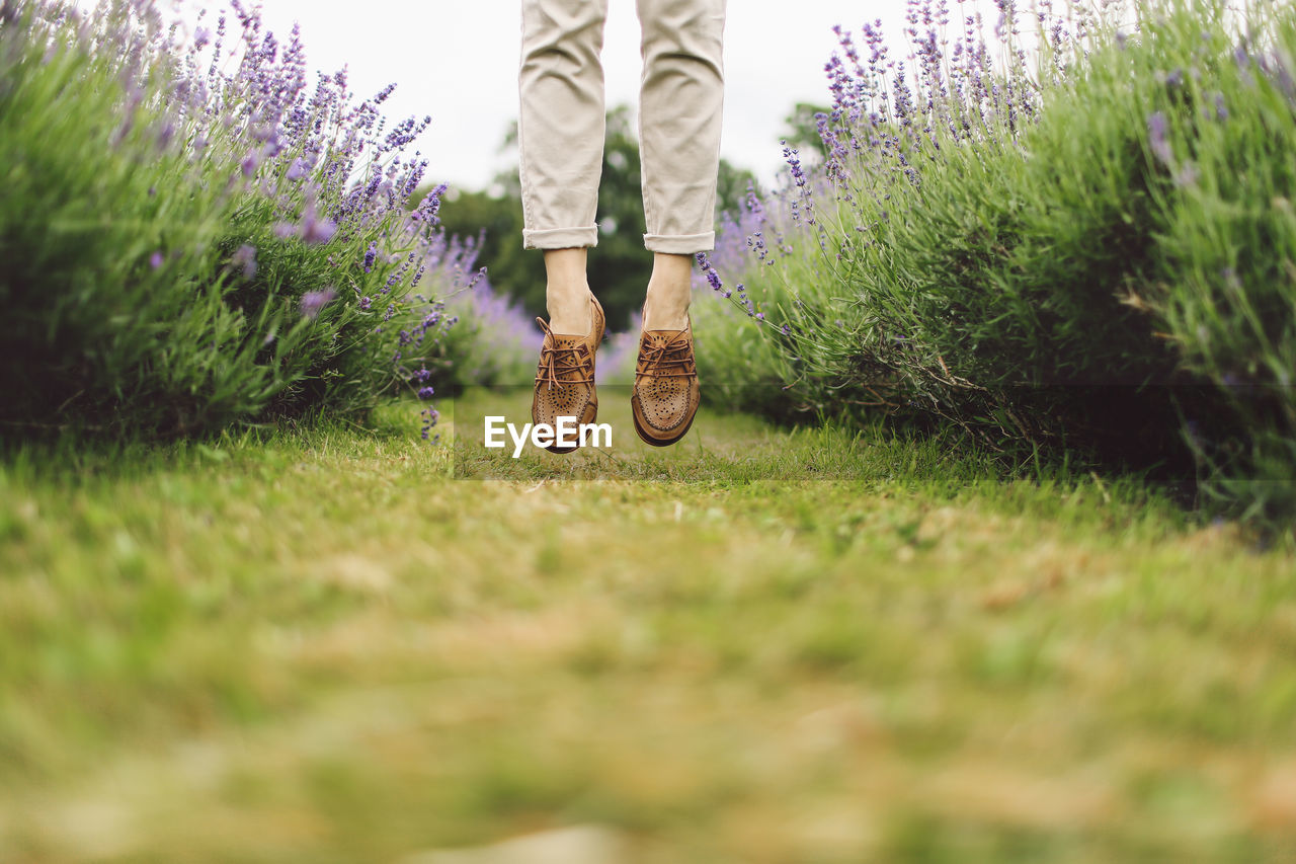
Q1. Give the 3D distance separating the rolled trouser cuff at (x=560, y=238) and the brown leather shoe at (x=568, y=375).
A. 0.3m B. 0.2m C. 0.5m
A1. B. 0.2m

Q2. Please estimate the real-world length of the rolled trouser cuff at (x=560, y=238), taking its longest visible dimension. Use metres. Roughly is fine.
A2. 0.1m

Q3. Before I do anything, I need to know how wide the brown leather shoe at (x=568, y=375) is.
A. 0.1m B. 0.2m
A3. A. 0.1m

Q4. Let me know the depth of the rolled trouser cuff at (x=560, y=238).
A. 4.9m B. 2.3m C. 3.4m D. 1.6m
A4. D. 1.6m

